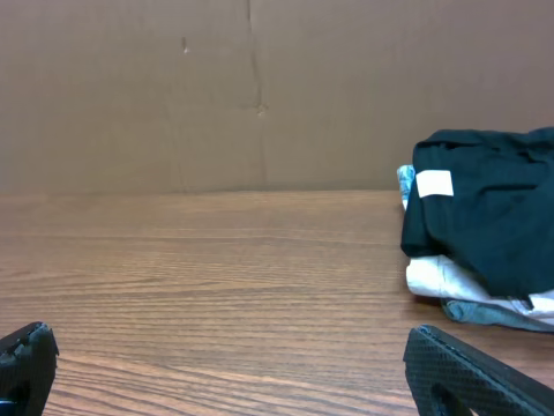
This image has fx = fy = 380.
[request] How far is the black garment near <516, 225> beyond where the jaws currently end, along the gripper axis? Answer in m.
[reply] 0.192
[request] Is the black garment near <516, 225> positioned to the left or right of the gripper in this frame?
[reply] right
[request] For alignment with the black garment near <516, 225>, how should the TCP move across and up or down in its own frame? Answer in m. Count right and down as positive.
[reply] 0.227, 0.065
